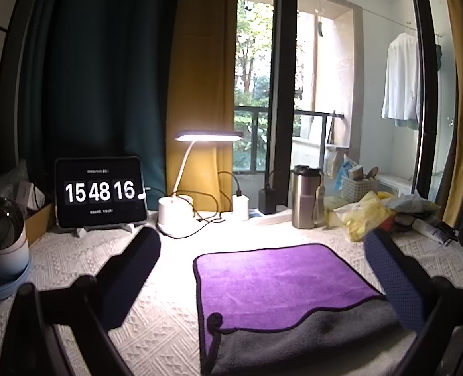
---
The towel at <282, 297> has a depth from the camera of 15 inches.
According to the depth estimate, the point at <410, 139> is 81 inches from the camera.
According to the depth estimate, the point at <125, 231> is 23 inches from the camera.
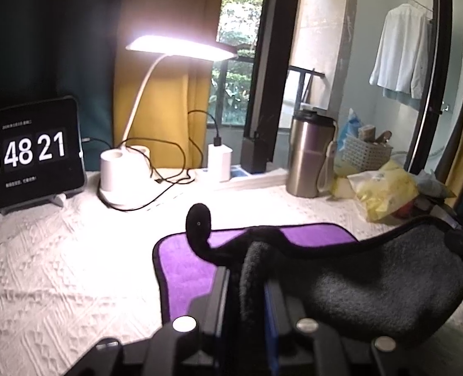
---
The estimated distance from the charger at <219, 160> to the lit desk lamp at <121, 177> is 7 inches.
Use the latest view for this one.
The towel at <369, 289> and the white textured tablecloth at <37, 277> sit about 13 inches from each other.
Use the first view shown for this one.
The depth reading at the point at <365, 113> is 86 inches.
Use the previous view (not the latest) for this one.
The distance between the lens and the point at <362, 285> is 15 inches.
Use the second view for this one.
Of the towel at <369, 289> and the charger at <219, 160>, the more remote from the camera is the charger.
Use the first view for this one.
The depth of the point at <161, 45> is 21 inches.
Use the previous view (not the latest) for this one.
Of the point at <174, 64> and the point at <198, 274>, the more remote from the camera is the point at <174, 64>.
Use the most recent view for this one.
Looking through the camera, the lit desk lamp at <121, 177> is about 16 inches away.
